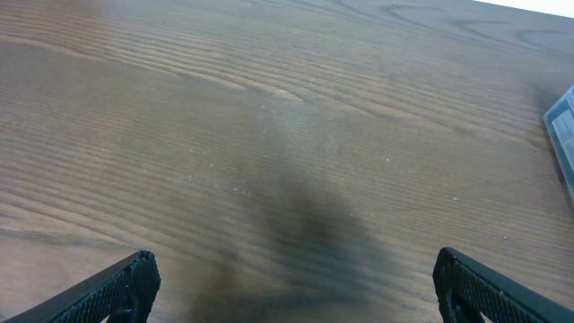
Pixel (461, 160) — depth? (Unit: metres) Number only.
0.279
which is deeper pixel (527, 161) or pixel (552, 98)
pixel (552, 98)
Say the depth of pixel (53, 41). (Unit: metres) Number only.
0.326
